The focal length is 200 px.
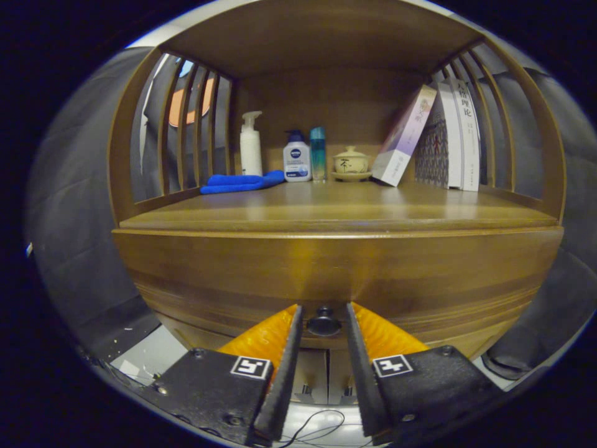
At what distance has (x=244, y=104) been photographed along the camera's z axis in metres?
0.419

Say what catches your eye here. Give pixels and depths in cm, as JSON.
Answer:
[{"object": "blue cloth", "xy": [240, 182], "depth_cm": 35.2}, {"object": "drawer", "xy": [331, 280], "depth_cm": 12.9}, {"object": "worktop", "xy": [337, 214], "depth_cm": 13.8}, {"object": "dark round knob", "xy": [323, 325], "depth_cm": 11.9}]

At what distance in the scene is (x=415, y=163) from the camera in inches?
15.50

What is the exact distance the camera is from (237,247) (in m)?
0.136

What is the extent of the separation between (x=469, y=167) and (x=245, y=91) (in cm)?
55.3

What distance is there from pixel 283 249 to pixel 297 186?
0.243m

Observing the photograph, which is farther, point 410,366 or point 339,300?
point 339,300

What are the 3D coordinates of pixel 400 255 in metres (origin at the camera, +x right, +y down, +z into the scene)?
(0.064, 0.023, 0.114)

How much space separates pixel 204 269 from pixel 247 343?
0.273 feet

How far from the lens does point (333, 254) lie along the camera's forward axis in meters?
0.123

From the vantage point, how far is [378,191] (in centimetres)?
24.6

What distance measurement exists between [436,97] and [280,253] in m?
0.390

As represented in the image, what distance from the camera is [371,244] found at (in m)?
0.116

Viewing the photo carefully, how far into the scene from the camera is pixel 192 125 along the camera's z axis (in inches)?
12.79

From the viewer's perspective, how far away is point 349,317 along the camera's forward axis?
0.361 feet

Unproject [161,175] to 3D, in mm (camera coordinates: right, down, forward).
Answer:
(-228, -91, 261)

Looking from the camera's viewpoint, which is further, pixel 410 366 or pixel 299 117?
pixel 299 117

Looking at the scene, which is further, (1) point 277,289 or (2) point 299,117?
(2) point 299,117
